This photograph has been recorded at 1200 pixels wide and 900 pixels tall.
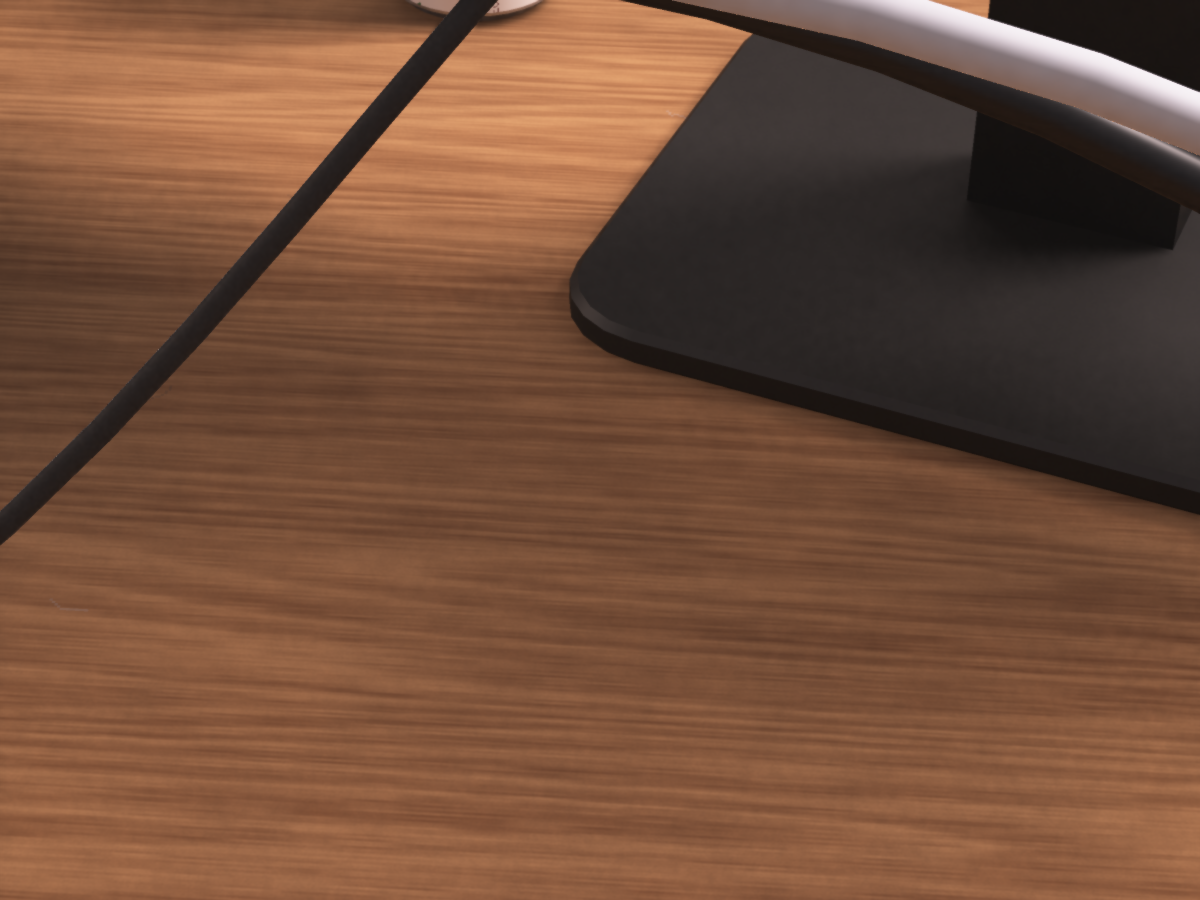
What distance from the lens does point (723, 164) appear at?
77.8 cm

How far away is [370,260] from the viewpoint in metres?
0.76

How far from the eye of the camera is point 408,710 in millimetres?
628

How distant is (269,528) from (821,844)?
15.5 centimetres

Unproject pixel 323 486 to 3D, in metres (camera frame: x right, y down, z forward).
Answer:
(-0.065, 0.009, 0.686)

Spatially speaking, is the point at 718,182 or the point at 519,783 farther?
the point at 718,182

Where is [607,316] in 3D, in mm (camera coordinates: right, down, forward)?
(2, -33, 724)

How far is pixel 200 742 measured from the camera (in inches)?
24.39

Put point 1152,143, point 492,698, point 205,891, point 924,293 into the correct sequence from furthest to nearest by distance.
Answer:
point 924,293 > point 492,698 > point 205,891 > point 1152,143

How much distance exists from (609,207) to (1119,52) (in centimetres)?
14.1

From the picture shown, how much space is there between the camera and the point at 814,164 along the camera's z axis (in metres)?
0.78

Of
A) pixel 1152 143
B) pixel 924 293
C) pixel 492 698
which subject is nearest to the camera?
pixel 1152 143

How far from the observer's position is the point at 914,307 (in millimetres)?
729

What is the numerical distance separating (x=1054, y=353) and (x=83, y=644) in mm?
244

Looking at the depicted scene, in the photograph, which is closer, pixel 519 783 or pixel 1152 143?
pixel 1152 143

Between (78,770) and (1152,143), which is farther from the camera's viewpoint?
(78,770)

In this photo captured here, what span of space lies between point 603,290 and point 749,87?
10.5cm

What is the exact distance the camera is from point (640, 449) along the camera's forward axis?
2.294ft

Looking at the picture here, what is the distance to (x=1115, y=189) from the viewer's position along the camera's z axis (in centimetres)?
74.7

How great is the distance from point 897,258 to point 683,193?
0.199 feet

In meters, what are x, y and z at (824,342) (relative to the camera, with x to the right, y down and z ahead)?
(0.055, -0.026, 0.717)

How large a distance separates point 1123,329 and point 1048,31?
76mm

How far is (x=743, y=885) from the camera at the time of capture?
59.0cm
